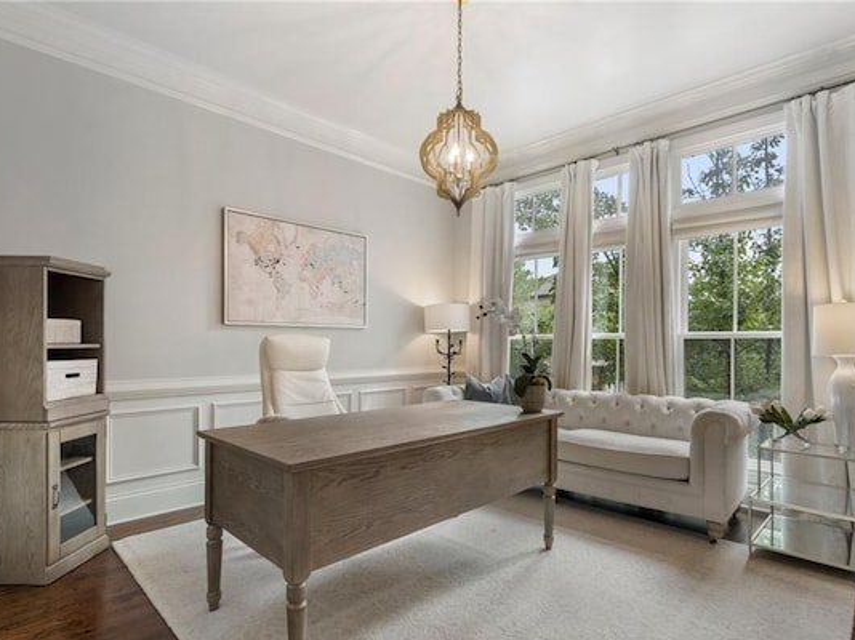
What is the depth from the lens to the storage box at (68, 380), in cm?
241.0
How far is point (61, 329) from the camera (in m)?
2.39
